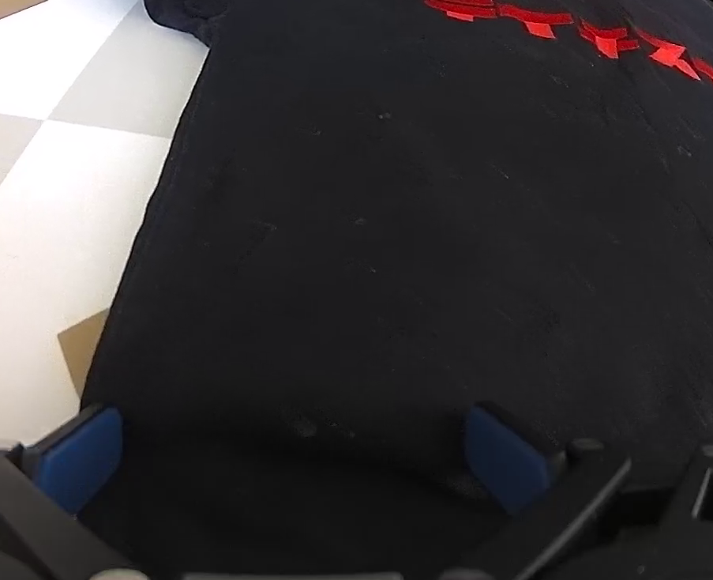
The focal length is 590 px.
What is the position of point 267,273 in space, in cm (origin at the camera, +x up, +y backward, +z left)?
(0.5, -18.8, 2.9)

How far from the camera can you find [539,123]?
0.817 feet

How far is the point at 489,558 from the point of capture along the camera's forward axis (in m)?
0.068

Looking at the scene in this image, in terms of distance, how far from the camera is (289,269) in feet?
0.624

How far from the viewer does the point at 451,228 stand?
20.9 centimetres

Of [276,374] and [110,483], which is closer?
[110,483]

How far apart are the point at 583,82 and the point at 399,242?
15.5 centimetres

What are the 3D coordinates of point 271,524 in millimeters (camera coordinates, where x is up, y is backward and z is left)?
(-63, -148, 22)

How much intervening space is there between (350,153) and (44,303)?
12.4 cm

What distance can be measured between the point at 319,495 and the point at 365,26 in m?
0.218

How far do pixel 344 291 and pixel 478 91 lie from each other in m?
0.127

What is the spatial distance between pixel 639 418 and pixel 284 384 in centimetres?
11.8

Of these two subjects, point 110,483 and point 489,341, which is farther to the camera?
point 489,341

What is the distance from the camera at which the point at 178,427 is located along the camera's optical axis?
6.15 inches

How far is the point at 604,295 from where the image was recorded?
204 millimetres

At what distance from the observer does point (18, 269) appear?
0.600ft

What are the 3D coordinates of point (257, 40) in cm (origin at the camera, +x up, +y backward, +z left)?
(11.5, -25.2, 4.4)

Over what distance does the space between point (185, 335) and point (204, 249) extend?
33 millimetres

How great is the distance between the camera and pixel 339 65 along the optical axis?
9.78 inches

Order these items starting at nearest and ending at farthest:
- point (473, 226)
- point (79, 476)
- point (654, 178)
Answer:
1. point (79, 476)
2. point (473, 226)
3. point (654, 178)

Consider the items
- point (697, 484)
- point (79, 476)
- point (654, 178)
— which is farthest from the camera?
point (654, 178)

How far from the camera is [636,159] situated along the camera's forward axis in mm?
249
